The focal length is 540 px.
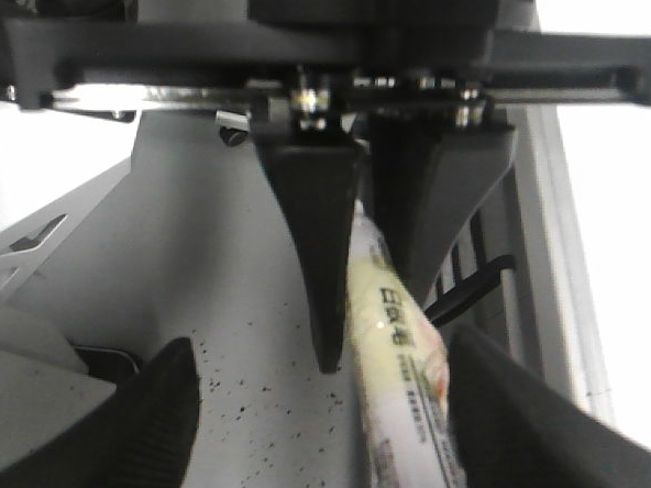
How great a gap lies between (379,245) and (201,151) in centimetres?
125.8

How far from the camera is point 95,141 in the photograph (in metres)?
0.380

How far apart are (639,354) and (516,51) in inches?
8.35

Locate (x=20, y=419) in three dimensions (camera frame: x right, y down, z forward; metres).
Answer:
(-0.334, 0.192, 0.599)

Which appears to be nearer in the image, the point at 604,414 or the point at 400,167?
the point at 400,167

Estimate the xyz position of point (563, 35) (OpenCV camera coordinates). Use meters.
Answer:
(0.055, -0.048, 0.125)

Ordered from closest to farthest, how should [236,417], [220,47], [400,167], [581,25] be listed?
[220,47], [400,167], [581,25], [236,417]

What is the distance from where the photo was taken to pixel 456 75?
11.7 cm

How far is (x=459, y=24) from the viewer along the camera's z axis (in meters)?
0.095

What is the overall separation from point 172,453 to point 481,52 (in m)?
0.093

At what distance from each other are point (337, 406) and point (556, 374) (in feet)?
2.951

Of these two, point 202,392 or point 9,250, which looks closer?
point 9,250

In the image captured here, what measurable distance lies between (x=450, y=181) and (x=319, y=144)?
0.034 m

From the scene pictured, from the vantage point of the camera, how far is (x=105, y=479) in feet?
0.229

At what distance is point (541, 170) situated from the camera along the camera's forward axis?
33.3 centimetres

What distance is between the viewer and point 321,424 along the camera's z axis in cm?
112.4

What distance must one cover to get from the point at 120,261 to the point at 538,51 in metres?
1.159

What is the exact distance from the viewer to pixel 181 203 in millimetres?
1262

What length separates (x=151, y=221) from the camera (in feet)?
4.017

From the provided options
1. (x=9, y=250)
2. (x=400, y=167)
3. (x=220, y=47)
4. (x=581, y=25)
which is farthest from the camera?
(x=9, y=250)

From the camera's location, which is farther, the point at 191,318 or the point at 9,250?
the point at 191,318

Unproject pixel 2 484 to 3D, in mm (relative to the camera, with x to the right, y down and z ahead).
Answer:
(-39, 29, 66)

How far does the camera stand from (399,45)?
3.92 inches
